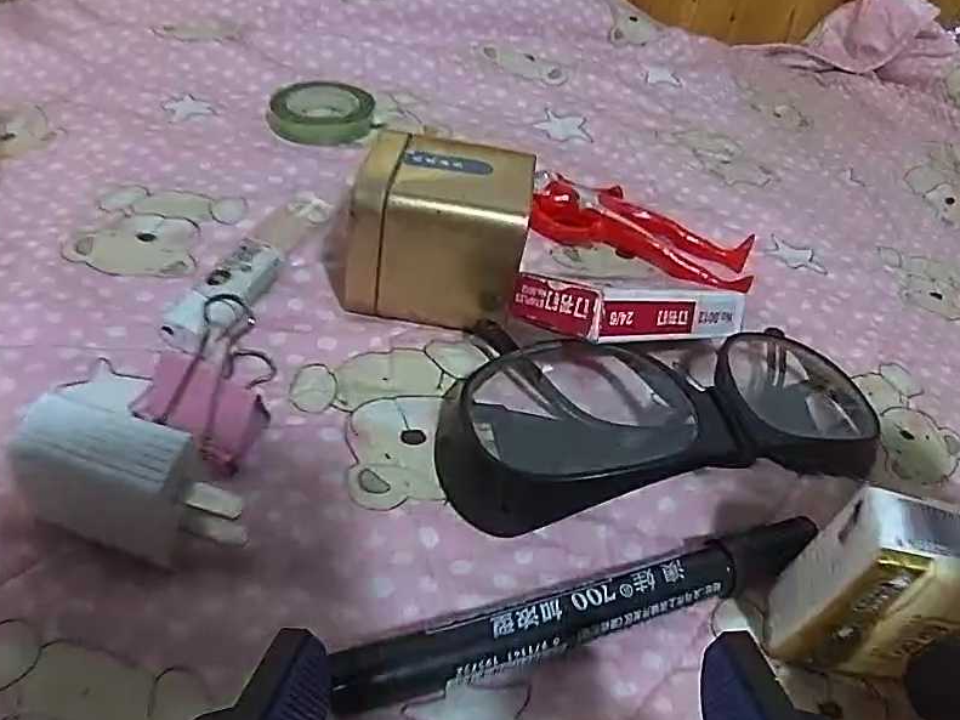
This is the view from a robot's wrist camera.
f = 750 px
Give me the width of the gold tin, please.
A. 53 mm B. 94 mm C. 30 mm

A. 53 mm

farther from camera: the black marker pen or the gold tin?
A. the gold tin B. the black marker pen

A. the gold tin

